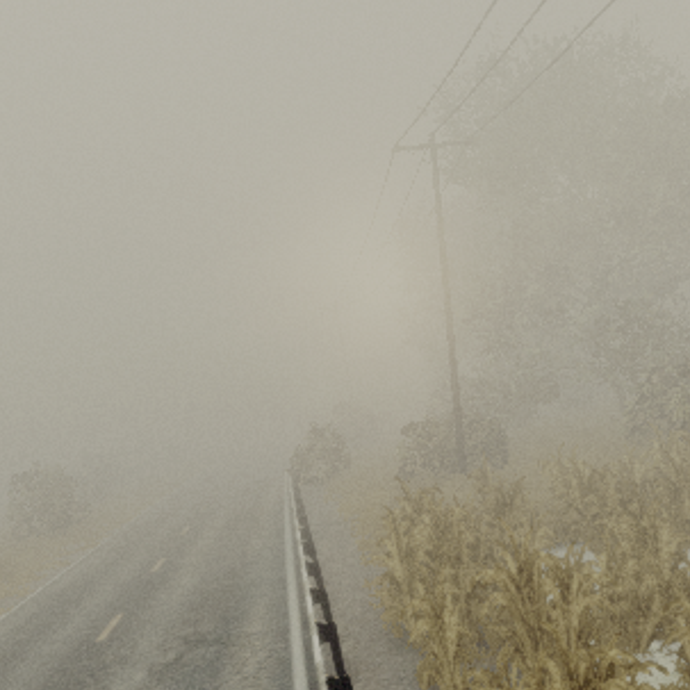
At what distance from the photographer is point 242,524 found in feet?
81.1

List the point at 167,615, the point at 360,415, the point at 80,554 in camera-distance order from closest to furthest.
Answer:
the point at 167,615, the point at 80,554, the point at 360,415

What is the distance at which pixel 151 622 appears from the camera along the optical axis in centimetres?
1403

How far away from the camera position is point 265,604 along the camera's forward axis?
13.9 metres

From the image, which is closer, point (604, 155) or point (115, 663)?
point (115, 663)

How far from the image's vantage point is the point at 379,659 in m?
10.3

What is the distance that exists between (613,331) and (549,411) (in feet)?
62.4

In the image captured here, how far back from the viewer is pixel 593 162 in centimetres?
3272

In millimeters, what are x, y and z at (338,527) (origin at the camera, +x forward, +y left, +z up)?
(21782, 166, -5606)

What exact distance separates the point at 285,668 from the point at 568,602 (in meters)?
4.66

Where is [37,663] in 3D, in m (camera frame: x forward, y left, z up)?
(12.87, 5.45, -5.73)

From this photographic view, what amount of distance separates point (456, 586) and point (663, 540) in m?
3.19

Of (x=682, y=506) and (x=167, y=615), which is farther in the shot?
(x=167, y=615)

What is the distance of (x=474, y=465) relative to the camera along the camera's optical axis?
27.6 m

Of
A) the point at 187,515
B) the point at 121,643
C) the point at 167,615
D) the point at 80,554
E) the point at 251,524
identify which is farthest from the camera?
the point at 187,515

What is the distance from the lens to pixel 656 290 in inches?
1151

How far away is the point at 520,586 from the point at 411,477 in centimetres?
1941

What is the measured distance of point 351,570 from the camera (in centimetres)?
1598

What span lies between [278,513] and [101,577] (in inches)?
288

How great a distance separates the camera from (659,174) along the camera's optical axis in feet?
89.1

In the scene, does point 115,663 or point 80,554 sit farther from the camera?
point 80,554

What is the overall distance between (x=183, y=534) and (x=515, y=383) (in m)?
15.6
